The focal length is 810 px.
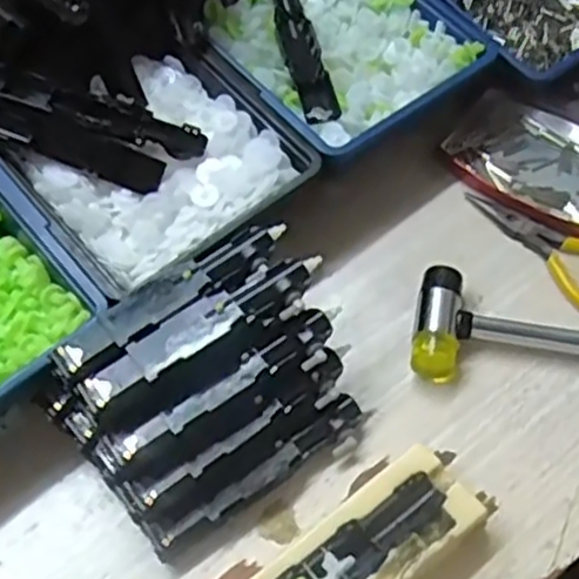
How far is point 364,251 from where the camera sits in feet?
1.633

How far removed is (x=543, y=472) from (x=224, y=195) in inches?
8.76

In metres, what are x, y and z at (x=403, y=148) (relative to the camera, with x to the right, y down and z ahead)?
(0.075, -0.093, 0.529)

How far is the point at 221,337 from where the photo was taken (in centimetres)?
37.5

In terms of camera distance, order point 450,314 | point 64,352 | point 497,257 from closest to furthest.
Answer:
point 64,352 → point 450,314 → point 497,257

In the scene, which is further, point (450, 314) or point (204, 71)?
point (204, 71)

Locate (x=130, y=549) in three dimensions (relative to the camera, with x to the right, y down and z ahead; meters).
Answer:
(-0.077, 0.126, 0.397)

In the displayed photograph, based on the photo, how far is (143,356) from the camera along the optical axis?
370 mm

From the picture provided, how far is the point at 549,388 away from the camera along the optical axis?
431 mm

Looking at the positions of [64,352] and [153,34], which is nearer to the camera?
[64,352]

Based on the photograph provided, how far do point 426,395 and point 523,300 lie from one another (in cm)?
8.3

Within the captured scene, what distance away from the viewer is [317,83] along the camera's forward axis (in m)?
0.495

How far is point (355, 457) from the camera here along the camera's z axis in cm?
41.8

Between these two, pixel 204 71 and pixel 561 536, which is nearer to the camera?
pixel 561 536

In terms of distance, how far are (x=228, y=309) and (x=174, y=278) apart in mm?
32

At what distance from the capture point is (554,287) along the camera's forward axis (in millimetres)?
464

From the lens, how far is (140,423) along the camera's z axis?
1.221ft

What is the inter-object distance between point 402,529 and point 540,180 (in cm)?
24.7

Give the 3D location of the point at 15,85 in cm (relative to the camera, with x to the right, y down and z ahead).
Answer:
(-15.7, -11.7, 45.8)

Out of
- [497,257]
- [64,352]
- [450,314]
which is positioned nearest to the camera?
[64,352]

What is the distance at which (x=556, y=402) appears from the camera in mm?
428

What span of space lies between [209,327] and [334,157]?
140 mm

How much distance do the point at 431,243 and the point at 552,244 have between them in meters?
0.070
